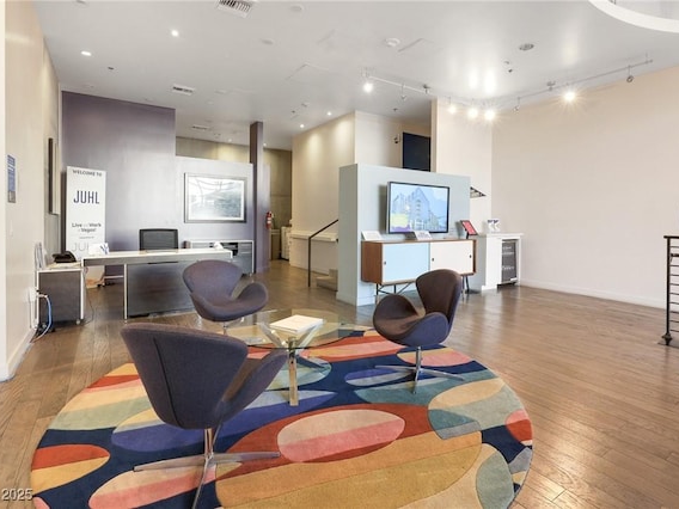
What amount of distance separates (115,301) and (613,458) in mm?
6303

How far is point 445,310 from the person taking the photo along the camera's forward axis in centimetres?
321

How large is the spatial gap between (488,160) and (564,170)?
63.3 inches

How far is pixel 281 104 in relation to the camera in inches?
315

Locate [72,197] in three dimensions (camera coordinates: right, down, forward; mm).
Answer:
(-4888, -1038, 7314)

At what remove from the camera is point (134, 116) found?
8.08m

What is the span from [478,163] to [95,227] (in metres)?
7.66

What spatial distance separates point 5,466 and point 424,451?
2.17 meters

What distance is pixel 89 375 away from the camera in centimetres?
324

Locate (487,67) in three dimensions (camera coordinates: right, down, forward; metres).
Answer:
(2.21, -2.80, 5.86)

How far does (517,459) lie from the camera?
2.07m

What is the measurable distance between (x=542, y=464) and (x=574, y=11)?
4650 mm

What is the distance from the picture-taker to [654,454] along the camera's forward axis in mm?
2139

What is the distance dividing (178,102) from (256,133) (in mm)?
1908

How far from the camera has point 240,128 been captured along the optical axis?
1017 cm

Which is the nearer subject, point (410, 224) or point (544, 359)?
point (544, 359)

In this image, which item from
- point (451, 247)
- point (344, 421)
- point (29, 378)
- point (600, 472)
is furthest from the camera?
point (451, 247)

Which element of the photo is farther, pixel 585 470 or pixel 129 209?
pixel 129 209

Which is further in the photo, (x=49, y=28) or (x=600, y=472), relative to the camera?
(x=49, y=28)

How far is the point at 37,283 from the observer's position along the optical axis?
4456mm

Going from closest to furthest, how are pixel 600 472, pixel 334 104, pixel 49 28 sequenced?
pixel 600 472 < pixel 49 28 < pixel 334 104

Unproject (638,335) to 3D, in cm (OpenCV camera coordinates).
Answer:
(344, 93, 445)

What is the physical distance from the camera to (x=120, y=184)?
801 cm
